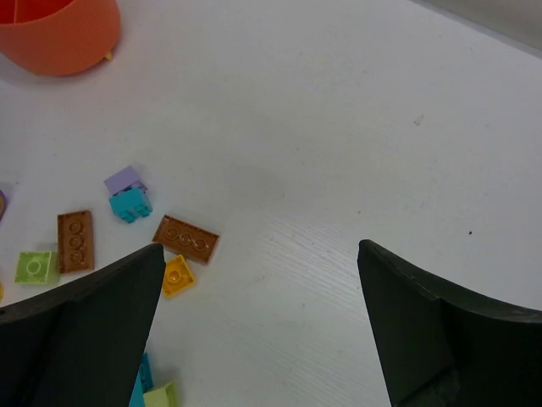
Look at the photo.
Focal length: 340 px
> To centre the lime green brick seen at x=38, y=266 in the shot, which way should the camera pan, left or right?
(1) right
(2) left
(2) left
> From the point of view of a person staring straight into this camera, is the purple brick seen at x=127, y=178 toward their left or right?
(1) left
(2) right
(2) right
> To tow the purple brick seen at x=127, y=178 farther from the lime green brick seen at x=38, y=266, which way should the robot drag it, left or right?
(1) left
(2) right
(2) right
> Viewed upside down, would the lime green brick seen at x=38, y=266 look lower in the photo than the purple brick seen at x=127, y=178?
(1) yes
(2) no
(2) no
